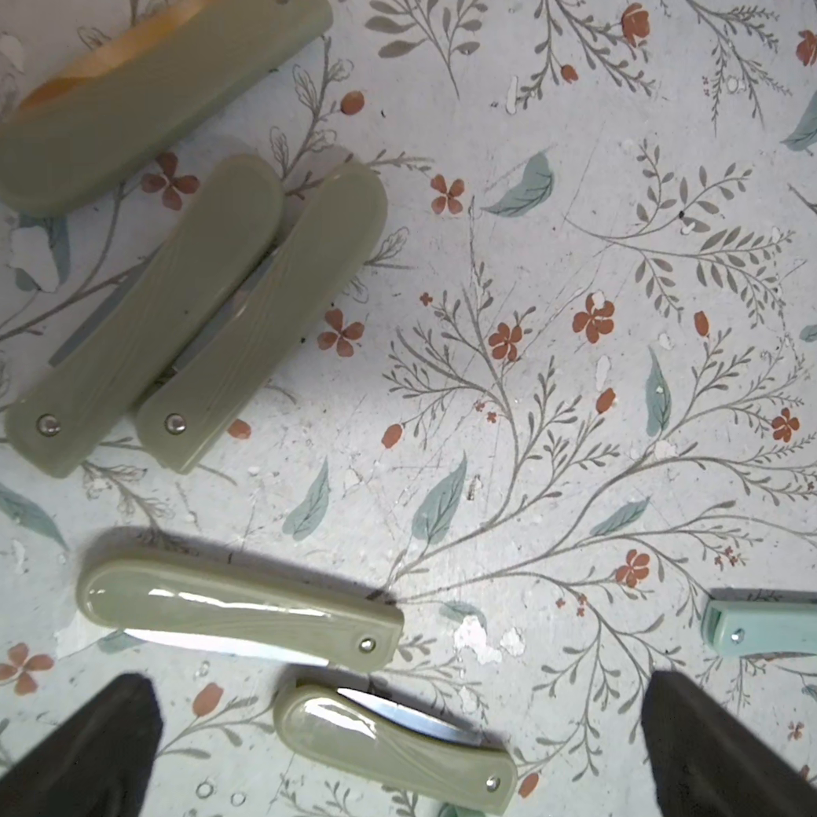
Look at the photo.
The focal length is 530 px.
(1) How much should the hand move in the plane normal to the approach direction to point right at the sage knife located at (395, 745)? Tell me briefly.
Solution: Move 6 mm left and 95 mm down.
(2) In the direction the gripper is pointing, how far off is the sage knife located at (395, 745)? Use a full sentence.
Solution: The approach depth from the fingertips to the sage knife located at (395, 745) is about 52 mm.
